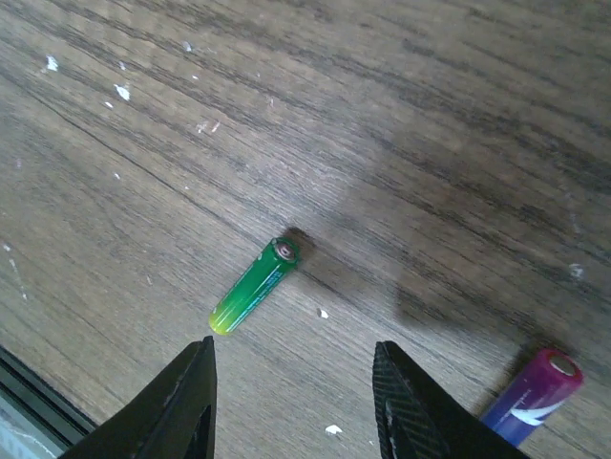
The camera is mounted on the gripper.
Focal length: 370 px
<question>Loading items starting from the right side of the image, is the tiny green cylindrical battery @ (279, 258) loaded after or before the purple battery @ (550, 378)?</question>
<answer>After.</answer>
<question>Scanning this image right to left, as in Arabic, would you reach the purple battery @ (550, 378) after or before the centre?</question>
<answer>Before.</answer>
<question>Scanning the photo bottom row first and moving up, which gets encountered earlier, the tiny green cylindrical battery @ (279, 258) or the purple battery @ (550, 378)?</question>
<answer>The purple battery.</answer>
